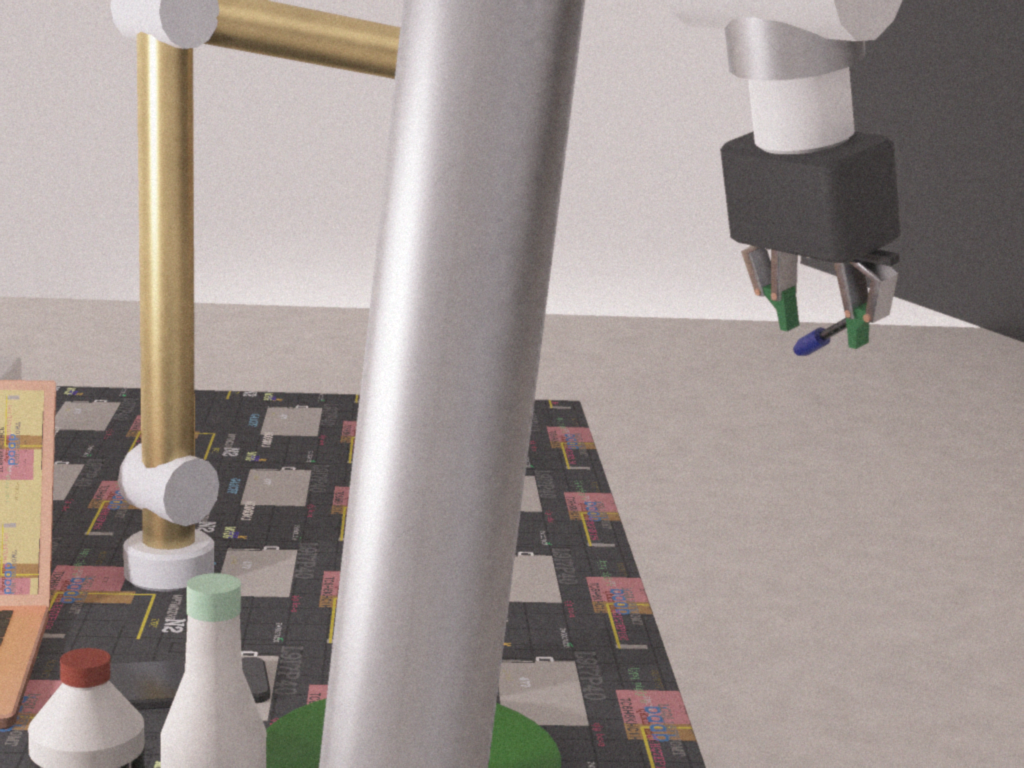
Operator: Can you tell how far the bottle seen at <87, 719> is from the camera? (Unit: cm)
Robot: 105.4 cm
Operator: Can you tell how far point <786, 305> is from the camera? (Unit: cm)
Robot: 110.3 cm
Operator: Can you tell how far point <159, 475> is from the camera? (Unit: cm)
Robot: 153.8 cm
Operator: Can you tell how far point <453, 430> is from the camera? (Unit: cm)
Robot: 76.4 cm
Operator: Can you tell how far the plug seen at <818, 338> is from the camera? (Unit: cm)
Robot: 109.2 cm
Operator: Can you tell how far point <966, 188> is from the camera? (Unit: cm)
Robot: 563.6 cm
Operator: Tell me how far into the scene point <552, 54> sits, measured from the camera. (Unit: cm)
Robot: 74.7 cm
